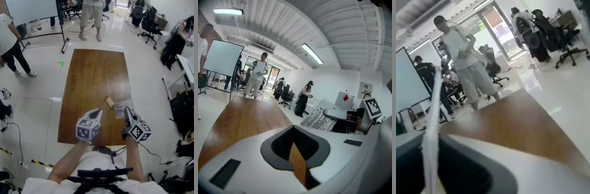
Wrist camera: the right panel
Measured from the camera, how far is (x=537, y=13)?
2.394 metres

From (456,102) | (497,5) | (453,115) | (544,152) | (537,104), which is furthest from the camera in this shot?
(497,5)

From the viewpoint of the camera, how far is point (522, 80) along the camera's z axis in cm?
327.5

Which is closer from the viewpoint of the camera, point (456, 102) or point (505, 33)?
point (456, 102)

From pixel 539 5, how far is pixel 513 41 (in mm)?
1522

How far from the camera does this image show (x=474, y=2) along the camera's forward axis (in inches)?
171.51

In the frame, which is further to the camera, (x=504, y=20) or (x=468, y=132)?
(x=504, y=20)

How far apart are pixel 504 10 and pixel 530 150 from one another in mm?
5391

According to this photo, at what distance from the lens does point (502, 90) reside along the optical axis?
338.8 centimetres

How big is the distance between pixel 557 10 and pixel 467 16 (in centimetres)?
299.7

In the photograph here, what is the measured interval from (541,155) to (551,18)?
4.907 meters

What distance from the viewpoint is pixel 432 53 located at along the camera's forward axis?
4673 millimetres

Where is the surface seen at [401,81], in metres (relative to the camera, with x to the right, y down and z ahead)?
(-1.422, -0.183, 1.862)

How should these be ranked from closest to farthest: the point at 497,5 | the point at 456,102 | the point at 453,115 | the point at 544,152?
the point at 544,152 → the point at 453,115 → the point at 456,102 → the point at 497,5

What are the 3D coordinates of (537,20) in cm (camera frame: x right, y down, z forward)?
(91.8, -134.5, 247.7)

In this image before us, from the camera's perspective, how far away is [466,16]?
453.6cm

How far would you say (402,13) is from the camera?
98.69 inches

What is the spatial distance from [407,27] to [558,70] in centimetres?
423.4

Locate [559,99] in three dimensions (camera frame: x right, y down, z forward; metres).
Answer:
(0.910, 0.056, 2.032)

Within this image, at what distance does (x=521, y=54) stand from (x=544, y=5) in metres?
1.851

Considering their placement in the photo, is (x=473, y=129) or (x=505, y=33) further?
(x=505, y=33)

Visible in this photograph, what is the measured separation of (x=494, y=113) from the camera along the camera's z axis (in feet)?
2.589

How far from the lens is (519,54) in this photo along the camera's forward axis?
5233mm
